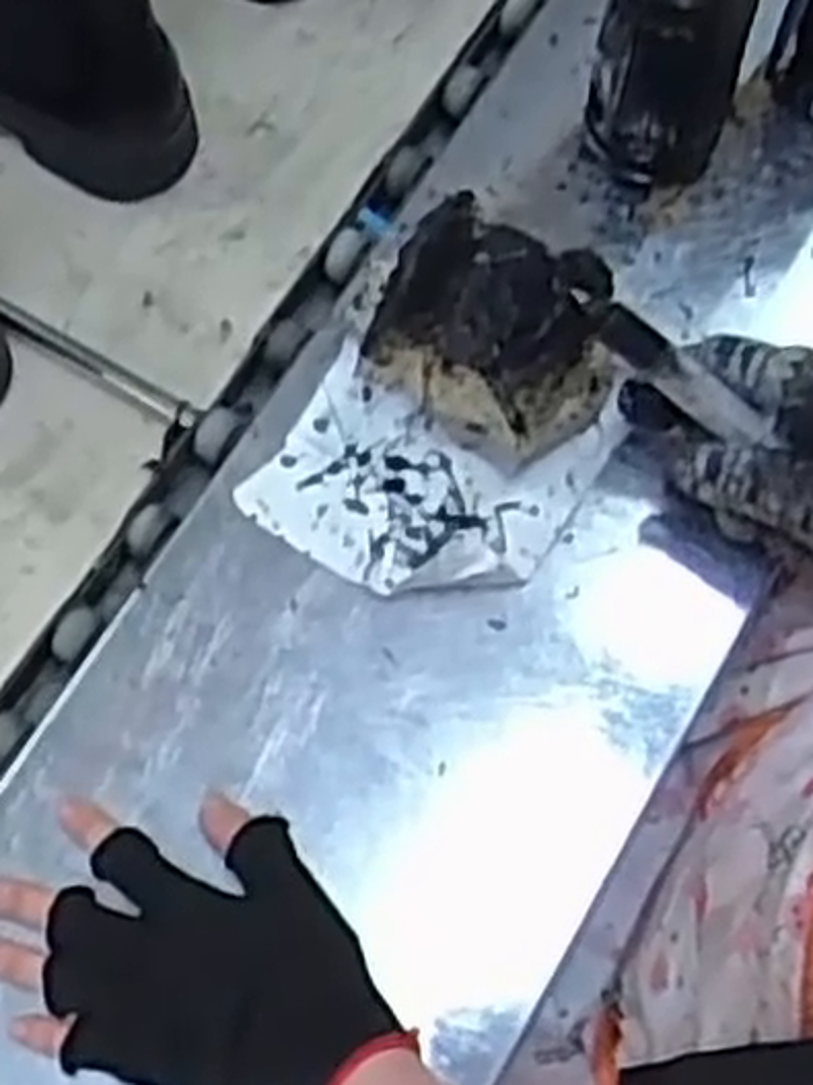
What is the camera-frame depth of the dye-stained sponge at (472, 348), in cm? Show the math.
Edge pixels: (386, 278), (613, 391)
True span across the view ≈ 10.8 cm
Span in the image = √((613 - 386)² + (391 - 278)²) = 254 px
Focal length ≈ 1490 px
Depth = focal length × true span / span in the image = 1490 × 10.8 / 254 = 63.4 cm
